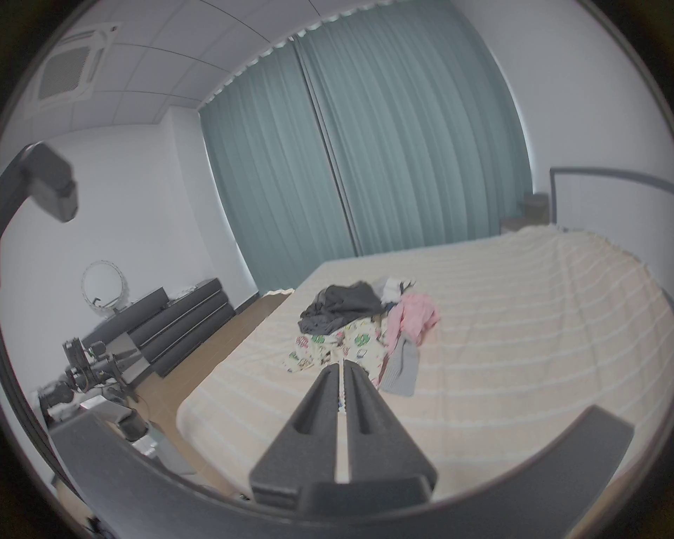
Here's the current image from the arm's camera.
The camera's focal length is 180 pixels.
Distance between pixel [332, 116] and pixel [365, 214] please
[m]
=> 0.96 m
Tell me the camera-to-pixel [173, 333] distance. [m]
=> 1.40 m
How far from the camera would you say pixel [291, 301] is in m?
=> 1.10 m
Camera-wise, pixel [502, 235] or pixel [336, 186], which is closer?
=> pixel [502, 235]
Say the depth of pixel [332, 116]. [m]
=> 1.32 m
